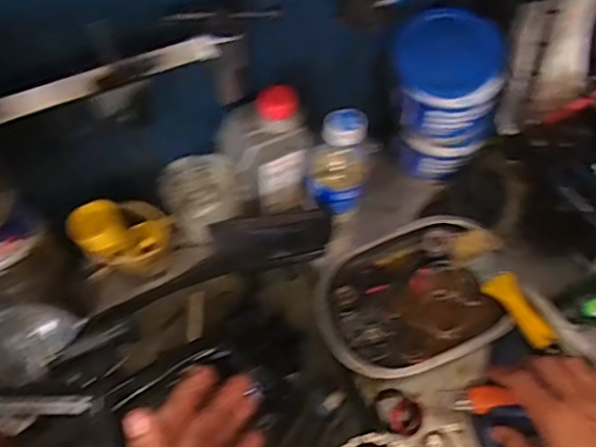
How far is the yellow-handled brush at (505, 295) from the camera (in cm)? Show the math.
Edges: (463, 232), (557, 345)
Real span parallel to the image plane ≈ 15.6 cm
Span in the image = √((557 − 463)² + (345 − 232)²) = 147 px
Focal length ≈ 580 px
Distance = focal length × real span / span in the image = 580 × 15.6 / 147 = 61.6 cm
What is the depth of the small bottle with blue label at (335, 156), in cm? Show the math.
Edges: (337, 109), (337, 215)
Real span parallel to the image plane ≈ 10.9 cm
Span in the image = 215 − 109 = 106 px
Distance = focal length × real span / span in the image = 580 × 10.9 / 106 = 59.6 cm
